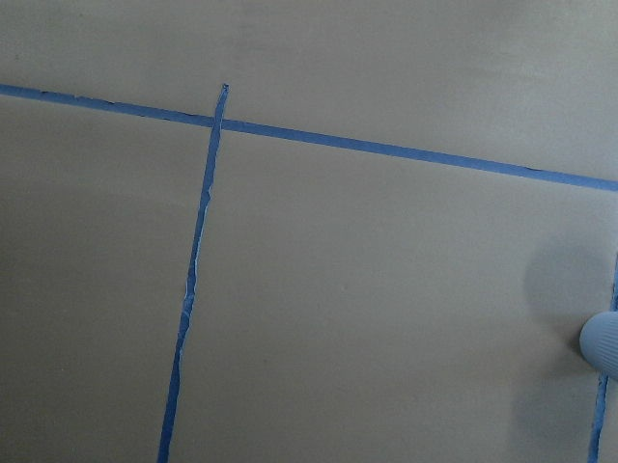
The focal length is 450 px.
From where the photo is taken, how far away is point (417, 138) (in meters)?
0.428

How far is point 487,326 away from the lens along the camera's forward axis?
0.424 meters

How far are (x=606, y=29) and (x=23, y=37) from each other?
56.1 cm

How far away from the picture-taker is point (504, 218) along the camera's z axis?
42.7 cm

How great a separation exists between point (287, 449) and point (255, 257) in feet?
0.591

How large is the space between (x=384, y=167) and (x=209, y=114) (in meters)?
0.173

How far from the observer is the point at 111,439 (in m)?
0.411

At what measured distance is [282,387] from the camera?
41.7 centimetres

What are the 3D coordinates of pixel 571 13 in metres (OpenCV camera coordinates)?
(0.255, -0.215, 0.435)

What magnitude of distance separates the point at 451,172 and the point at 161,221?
0.908 feet

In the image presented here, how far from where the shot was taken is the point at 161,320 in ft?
1.364

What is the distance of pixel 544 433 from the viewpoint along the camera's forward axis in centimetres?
42.2

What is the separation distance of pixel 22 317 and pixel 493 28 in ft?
1.712

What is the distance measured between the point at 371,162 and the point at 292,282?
0.136m

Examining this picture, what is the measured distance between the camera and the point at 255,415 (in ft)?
1.362

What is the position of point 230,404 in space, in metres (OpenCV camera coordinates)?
(-0.073, 0.158, 0.415)

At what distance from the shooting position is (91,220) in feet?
1.367

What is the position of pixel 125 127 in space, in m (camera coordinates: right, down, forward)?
(-0.173, -0.100, 0.421)
